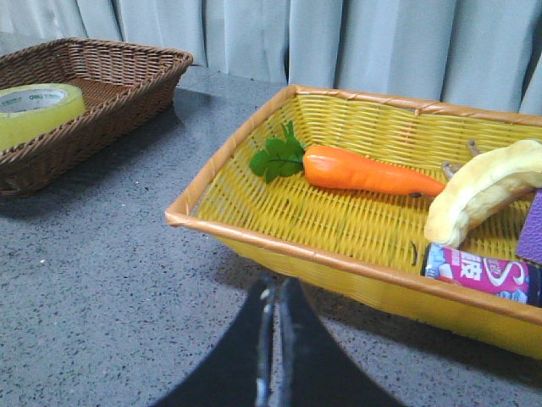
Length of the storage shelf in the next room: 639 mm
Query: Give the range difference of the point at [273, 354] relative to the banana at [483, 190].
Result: -25.2 centimetres
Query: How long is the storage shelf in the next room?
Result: 639 mm
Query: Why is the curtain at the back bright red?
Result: It isn't red, the curtain at the back is a pale blue-grey.
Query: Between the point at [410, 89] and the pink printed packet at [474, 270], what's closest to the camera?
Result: The pink printed packet at [474, 270]
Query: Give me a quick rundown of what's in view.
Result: A dark gripper points at a speckled grey surface holding a brown basket and a yellow basket with a toy carrot, a banana and a few other items, in front of a pale curtain.
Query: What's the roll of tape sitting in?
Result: The roll of tape is in the brown wicker basket on the left.
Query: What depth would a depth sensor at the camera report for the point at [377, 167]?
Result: 39.9 centimetres
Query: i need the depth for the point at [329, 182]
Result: 40.8 centimetres
